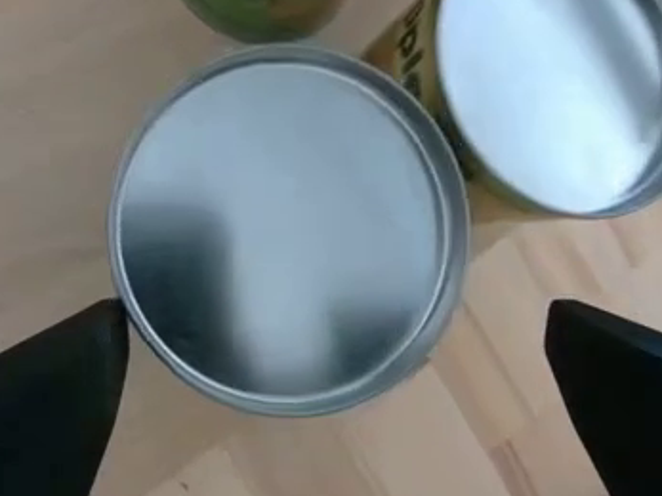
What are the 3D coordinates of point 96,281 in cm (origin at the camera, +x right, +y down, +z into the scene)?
(-7.5, 1.1, 19.3)

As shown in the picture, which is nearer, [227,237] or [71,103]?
[227,237]

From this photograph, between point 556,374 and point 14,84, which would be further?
point 14,84

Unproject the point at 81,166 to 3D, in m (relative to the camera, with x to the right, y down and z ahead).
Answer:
(-0.080, -0.026, 0.193)

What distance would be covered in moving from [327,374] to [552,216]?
5.9cm

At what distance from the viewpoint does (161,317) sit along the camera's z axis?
106 millimetres

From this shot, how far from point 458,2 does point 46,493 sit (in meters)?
0.112

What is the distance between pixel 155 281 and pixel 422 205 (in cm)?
5.3

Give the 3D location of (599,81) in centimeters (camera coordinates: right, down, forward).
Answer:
(5.7, -3.6, 13.3)

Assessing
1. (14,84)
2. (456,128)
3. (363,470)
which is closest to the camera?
(456,128)

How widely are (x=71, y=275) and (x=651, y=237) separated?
27.0cm

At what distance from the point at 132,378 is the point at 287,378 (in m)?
0.100

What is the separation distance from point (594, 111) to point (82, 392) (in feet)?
0.371

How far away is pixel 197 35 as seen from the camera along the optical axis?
205mm

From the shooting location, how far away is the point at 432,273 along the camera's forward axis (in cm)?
12.3

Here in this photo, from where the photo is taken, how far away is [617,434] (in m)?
0.093

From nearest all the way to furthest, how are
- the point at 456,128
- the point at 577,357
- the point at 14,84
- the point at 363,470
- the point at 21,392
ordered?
the point at 21,392 < the point at 577,357 < the point at 456,128 < the point at 14,84 < the point at 363,470

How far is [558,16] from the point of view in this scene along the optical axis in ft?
0.425

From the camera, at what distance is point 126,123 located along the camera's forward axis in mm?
197

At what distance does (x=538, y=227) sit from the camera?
29.5cm

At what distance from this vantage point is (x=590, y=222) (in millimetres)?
305

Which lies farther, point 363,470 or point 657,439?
point 363,470

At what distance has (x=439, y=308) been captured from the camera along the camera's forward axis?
0.122m
